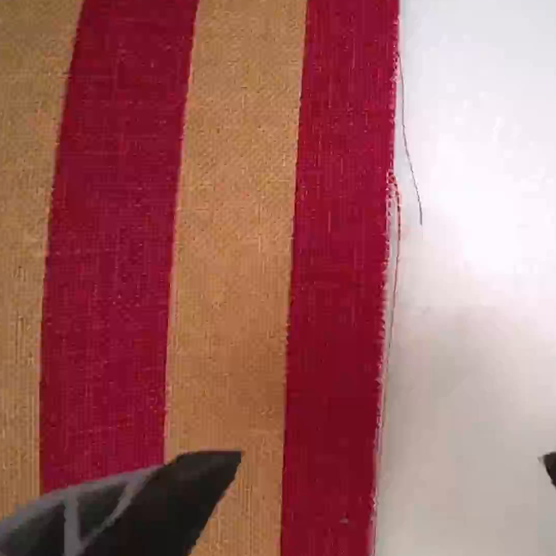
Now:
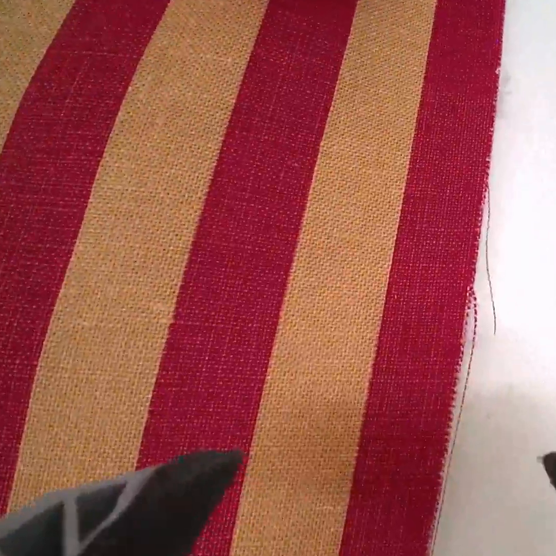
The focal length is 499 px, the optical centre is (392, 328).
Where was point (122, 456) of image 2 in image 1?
[21, 416]
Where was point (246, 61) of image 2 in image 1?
out of view
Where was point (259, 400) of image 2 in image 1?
[166, 329]
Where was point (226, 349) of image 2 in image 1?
[117, 276]
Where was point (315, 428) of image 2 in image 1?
[235, 351]
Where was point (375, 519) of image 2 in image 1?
[315, 436]
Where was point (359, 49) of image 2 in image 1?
out of view
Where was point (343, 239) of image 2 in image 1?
[236, 130]
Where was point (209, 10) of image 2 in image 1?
out of view
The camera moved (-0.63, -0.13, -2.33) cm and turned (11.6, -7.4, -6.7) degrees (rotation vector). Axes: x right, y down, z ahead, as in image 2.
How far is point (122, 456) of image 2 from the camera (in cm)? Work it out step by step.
Match in image 1: (21, 416)
Lens distortion: too large to triangulate
Depth by eye ~ 20.6 cm
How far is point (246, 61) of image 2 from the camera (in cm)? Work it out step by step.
Match in image 1: out of view, so can't triangulate
Depth by eye ~ 24.8 cm
